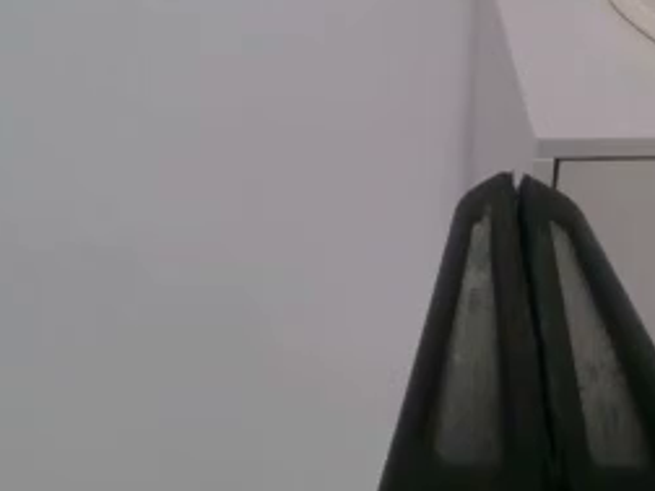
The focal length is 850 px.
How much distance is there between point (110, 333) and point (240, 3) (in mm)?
302

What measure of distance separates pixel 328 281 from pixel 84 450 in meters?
0.30

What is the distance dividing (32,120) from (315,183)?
19.4 centimetres

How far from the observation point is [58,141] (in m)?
0.60

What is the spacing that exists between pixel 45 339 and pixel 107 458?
5.82 inches

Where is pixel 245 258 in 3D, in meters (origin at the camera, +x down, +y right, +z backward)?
(0.010, -0.060, -0.656)

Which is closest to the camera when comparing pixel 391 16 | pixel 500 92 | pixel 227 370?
pixel 500 92

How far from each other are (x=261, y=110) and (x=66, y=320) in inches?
9.81

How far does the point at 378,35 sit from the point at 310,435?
384 millimetres

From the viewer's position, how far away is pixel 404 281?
66.1 centimetres

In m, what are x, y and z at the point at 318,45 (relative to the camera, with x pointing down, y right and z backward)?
(-0.131, -0.005, -0.556)

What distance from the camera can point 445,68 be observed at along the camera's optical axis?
1.832ft

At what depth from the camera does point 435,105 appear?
57.4 centimetres

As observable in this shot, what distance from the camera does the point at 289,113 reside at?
0.58 meters

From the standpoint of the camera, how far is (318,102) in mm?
579

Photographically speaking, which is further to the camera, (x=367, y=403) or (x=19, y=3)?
(x=367, y=403)

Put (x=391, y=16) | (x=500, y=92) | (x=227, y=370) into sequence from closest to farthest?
(x=500, y=92) < (x=391, y=16) < (x=227, y=370)

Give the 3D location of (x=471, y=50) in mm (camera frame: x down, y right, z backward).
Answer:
(-129, 96, -548)

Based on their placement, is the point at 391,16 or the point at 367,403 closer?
the point at 391,16

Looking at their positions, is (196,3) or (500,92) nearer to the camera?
(500,92)

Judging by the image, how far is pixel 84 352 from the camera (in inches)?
28.27

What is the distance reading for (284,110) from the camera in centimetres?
58.4

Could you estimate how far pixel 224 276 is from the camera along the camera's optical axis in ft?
2.19
